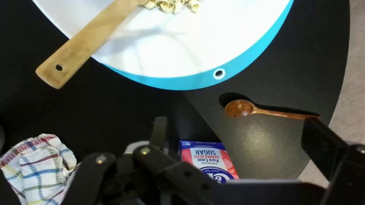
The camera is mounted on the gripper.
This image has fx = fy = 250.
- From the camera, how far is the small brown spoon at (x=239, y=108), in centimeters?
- approximately 49.2 cm
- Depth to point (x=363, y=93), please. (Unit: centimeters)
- approximately 145.2 cm
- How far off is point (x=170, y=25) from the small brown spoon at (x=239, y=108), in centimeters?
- approximately 22.2 cm
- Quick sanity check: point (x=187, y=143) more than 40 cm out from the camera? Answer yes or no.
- yes
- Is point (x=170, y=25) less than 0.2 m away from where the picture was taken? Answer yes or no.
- no
